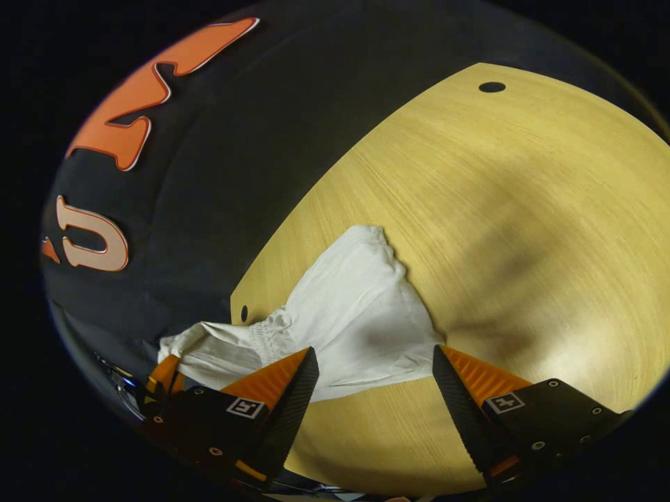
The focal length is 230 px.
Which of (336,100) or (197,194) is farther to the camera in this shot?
(197,194)

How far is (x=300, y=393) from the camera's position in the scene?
0.325 feet

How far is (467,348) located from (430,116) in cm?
42.8

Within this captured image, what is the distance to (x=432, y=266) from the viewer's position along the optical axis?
0.234m

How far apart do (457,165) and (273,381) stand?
326mm

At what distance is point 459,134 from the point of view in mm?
258

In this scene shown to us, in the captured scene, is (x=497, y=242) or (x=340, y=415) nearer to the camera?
(x=497, y=242)

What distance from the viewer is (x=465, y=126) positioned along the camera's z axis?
253 millimetres

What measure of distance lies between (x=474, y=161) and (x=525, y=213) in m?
0.112

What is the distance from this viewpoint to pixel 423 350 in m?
0.181

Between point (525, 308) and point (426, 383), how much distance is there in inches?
5.48

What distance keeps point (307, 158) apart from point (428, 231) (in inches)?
13.02

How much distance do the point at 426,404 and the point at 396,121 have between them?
54.8cm

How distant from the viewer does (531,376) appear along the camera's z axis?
108 millimetres

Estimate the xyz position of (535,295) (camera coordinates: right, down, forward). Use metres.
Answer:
(0.178, 0.046, 0.136)

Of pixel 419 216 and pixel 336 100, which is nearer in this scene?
pixel 419 216

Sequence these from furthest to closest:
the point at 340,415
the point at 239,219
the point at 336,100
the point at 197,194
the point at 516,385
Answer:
the point at 239,219 → the point at 197,194 → the point at 336,100 → the point at 340,415 → the point at 516,385

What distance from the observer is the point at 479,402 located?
59mm

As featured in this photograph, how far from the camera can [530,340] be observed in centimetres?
12.5

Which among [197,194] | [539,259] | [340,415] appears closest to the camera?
[539,259]

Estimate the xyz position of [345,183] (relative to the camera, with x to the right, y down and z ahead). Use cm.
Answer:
(1.8, -15.4, 42.8)

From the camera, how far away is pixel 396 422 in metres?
0.186

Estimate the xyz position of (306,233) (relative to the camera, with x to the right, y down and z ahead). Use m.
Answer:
(-0.063, -0.043, 0.478)
